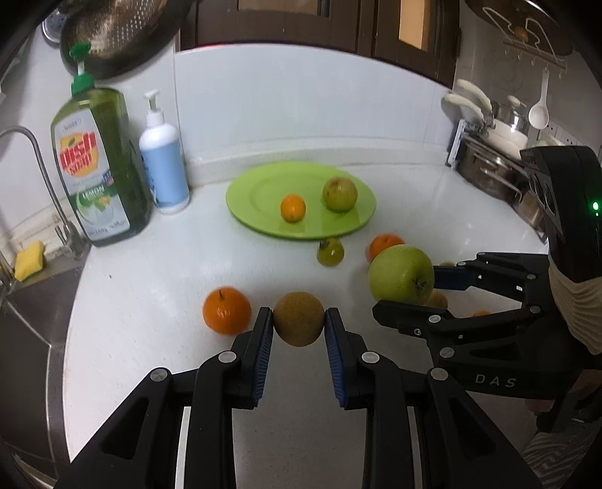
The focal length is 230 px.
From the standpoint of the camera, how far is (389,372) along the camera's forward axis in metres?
0.066

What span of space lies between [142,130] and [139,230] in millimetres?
170

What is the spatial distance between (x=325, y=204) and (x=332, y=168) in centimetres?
12.2

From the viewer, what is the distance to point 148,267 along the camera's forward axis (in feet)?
0.766

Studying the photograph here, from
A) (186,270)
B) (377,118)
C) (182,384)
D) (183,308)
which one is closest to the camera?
(182,384)

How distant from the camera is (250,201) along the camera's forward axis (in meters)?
0.317

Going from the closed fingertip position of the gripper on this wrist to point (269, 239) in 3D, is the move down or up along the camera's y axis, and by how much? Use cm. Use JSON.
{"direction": "up", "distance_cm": 5.4}

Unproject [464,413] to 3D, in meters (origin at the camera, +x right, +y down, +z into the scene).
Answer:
(0.050, 0.048, 0.043)

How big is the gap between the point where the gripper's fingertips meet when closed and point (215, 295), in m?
0.078

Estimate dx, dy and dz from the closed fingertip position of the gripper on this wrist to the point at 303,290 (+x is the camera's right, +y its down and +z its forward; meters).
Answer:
(0.005, 0.000, 0.095)

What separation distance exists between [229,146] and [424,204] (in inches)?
14.56

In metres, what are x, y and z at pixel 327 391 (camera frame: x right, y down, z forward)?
(0.022, 0.104, 0.154)

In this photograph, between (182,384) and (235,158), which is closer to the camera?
(182,384)

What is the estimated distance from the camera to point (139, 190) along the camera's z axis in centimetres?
26.1

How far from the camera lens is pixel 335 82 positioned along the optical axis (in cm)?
34.3

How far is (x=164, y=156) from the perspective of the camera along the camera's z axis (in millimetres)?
248

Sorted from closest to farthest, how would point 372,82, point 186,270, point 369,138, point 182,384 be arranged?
point 182,384 < point 186,270 < point 372,82 < point 369,138

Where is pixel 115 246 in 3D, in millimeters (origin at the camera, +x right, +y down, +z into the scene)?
(-263, -12, 256)

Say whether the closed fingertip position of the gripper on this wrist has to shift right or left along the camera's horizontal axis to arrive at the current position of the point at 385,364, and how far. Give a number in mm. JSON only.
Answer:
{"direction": "right", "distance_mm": 31}

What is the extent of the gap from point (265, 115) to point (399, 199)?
0.920 feet

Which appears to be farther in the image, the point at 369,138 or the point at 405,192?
the point at 369,138

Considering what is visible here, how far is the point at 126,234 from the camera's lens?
0.263 metres

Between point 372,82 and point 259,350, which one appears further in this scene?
point 372,82

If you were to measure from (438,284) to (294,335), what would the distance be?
0.405ft

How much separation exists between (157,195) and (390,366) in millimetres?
339

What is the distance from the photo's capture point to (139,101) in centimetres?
23.8

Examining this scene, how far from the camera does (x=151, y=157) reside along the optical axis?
240 mm
